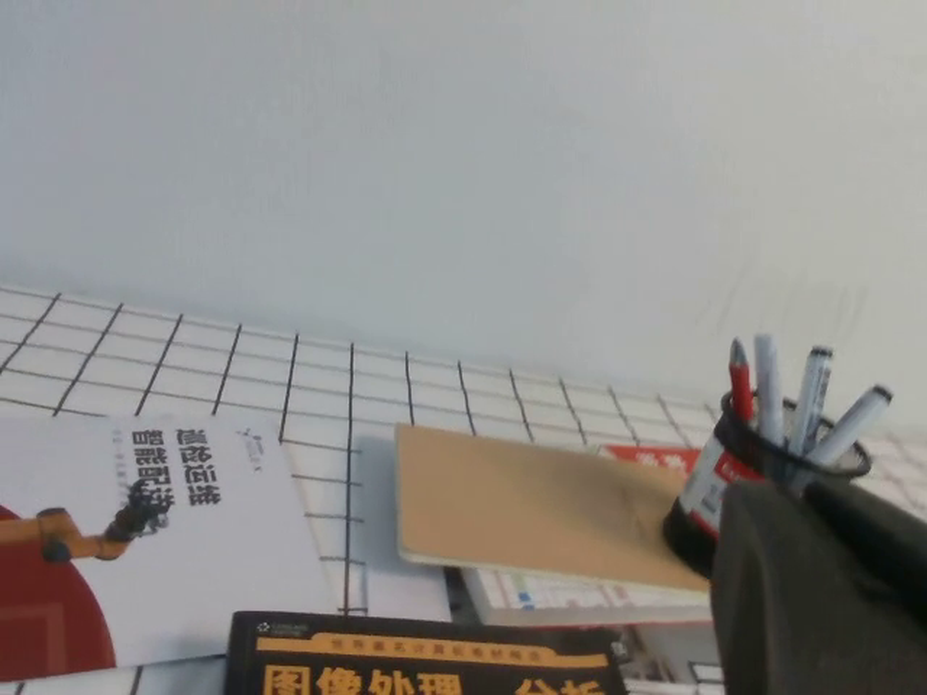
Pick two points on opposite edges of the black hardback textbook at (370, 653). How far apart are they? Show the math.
Actual span ≈ 18.7 cm
Opposite edges: (229, 653), (611, 653)
Apparent span = 611 - 229 = 382 px
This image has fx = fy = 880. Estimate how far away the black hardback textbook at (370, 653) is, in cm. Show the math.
Distance = focal length * actual span / apparent span = 880 * 18.7 / 382 = 43.1 cm
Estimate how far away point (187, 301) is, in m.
0.752
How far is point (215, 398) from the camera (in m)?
0.653
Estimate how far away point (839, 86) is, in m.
0.687
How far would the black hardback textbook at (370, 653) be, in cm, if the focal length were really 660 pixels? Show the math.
Distance = focal length * actual span / apparent span = 660 * 18.7 / 382 = 32.3 cm
